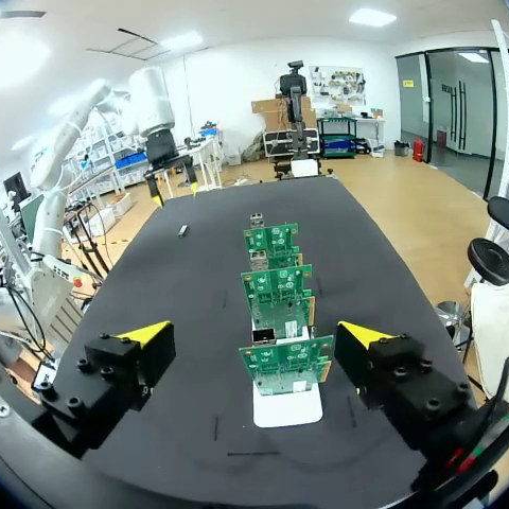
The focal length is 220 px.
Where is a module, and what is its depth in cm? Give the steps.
Location: (282, 306)
Opposite edges: (249, 307), (314, 299)
Span in pixels = √((314 - 249)² + (307 - 299)²) = 65 px
Real span ≈ 6.7 cm
Distance = focal length · real span / span in pixels = 220 · 6.7 / 65 = 22.7 cm
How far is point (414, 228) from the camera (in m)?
1.661
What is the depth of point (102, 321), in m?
0.346
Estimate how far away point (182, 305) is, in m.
0.371
